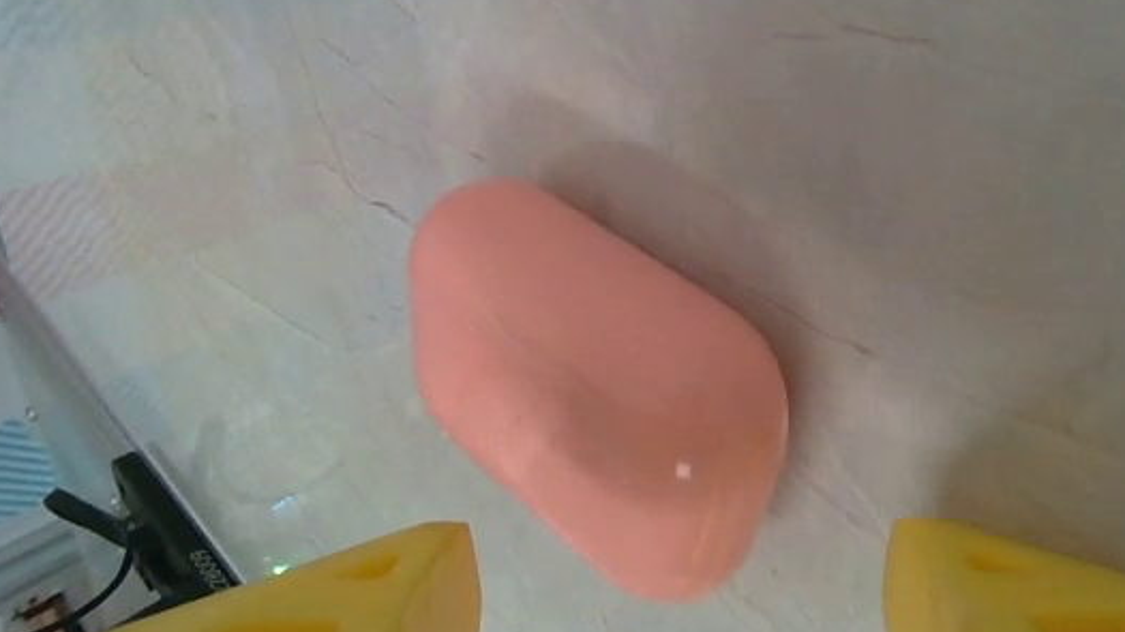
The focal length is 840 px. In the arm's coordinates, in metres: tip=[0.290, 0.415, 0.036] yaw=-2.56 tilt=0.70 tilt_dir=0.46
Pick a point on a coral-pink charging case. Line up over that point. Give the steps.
Coral-pink charging case: pixel (601, 384)
Spot straight below the gripper: (710, 537)
Error right in the picture ≈ -0.013 m
Error up in the picture ≈ 0.017 m
Picture right, in the arm's axes = (cos(yaw), sin(yaw)) = (cos(-2.56), sin(-2.56)) = (-0.836, -0.549)
Picture up, in the arm's axes = (-sin(yaw), cos(yaw)) = (0.549, -0.836)
Move = error right · picture right + error up · picture up = -0.013 · (-0.836, -0.549) + 0.017 · (0.549, -0.836) = (0.020, -0.007) m
New position = tip + move = (0.290, 0.415) + (0.020, -0.007) = (0.310, 0.408) m
Length of the move = √(0.020² + (-0.007)²) = 0.021 m
Lined up before the move (within 0.02 m)? 0.021 ≥ 0.02, so no
